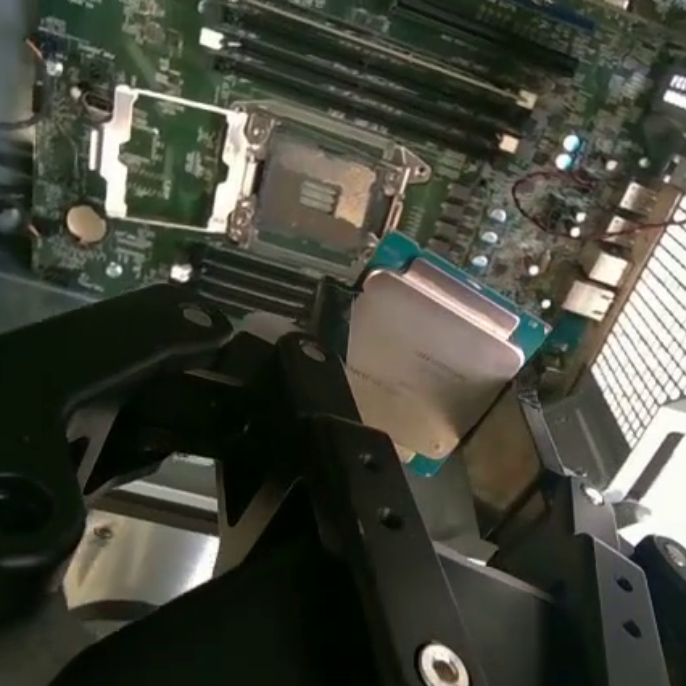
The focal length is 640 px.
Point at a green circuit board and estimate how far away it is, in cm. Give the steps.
Position in the image: (472, 89)
Opposite edges: (36, 157), (669, 157)
Size in pixels = 669 - 36 = 633 px
Real size ≈ 31.8 cm
Depth = focal length · real size / size in pixels = 640 · 31.8 / 633 = 32.2 cm
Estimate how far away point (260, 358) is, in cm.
11.2
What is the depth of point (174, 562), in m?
0.42
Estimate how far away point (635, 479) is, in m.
0.26
